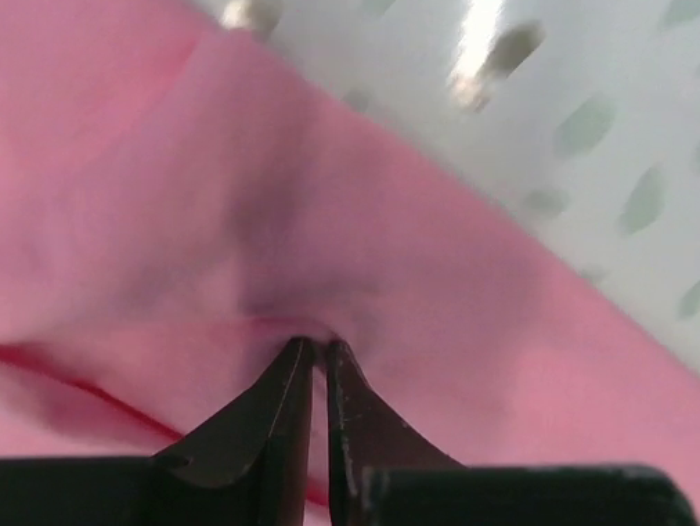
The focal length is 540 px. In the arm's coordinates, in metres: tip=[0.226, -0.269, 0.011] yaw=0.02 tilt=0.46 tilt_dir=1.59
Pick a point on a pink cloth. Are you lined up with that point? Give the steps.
Pink cloth: pixel (136, 206)
Spot straight below the gripper: (319, 349)
Gap right in the image ≈ -0.040 m
Gap up in the image ≈ 0.043 m
Image right, in the arm's axes = (cos(yaw), sin(yaw)) = (cos(0.02), sin(0.02)) = (1.000, 0.020)
Image up, in the arm's axes = (-sin(yaw), cos(yaw)) = (-0.020, 1.000)
Move = gap right × image right + gap up × image up = -0.040 × (1.000, 0.020) + 0.043 × (-0.020, 1.000) = (-0.041, 0.042) m
New position = tip + move = (0.226, -0.269) + (-0.041, 0.042) = (0.185, -0.227) m
Distance to move = √((-0.041)² + 0.042²) = 0.059 m
Lined up (within 0.02 m)? 0.059 ≥ 0.02, so no
